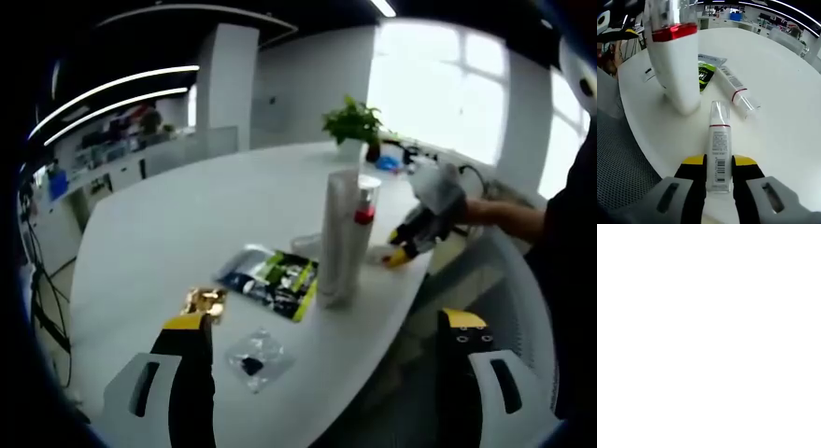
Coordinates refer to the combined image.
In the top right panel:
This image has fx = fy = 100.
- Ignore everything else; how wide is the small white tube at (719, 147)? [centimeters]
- 3 cm
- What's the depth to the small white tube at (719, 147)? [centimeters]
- Maybe 10 cm.
